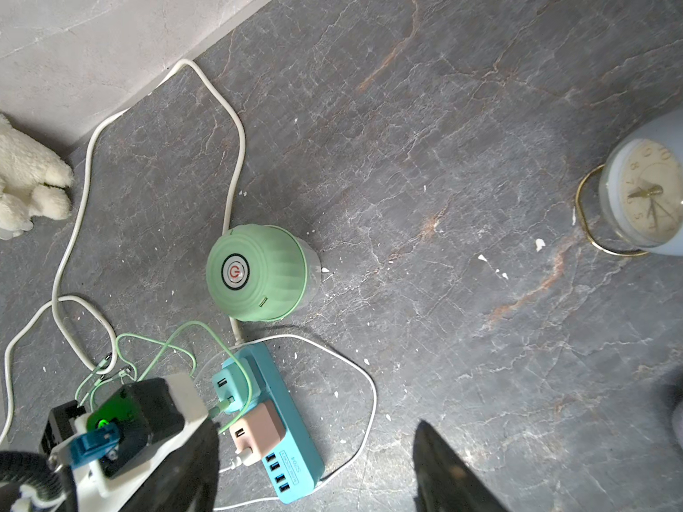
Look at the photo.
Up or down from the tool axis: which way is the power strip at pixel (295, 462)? Down
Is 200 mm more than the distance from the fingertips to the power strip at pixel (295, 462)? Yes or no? No
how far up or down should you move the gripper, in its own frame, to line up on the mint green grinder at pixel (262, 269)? Down 23 mm
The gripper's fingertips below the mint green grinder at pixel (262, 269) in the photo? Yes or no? Yes
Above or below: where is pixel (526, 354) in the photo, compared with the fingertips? Above
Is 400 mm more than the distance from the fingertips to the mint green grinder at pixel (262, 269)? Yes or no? Yes
